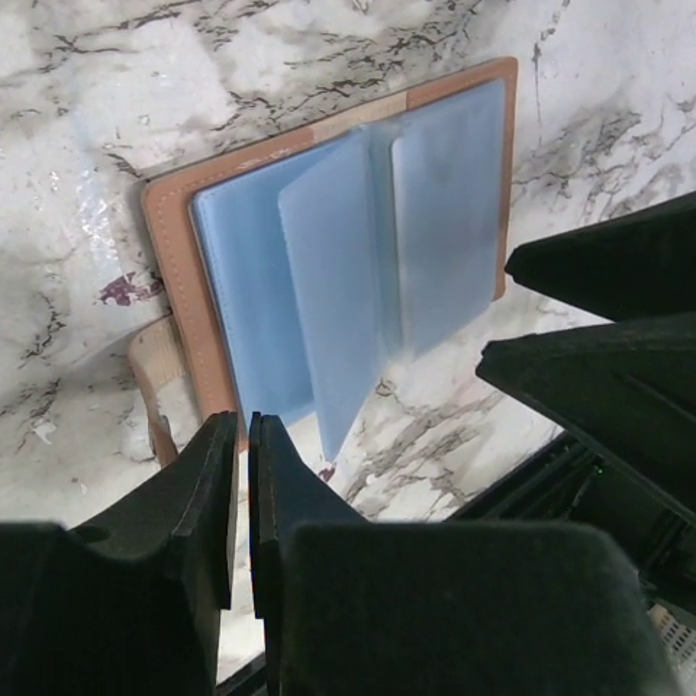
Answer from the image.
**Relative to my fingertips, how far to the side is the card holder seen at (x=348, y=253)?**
Right: 3.2 cm.

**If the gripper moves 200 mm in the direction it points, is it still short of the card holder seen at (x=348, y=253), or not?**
No.

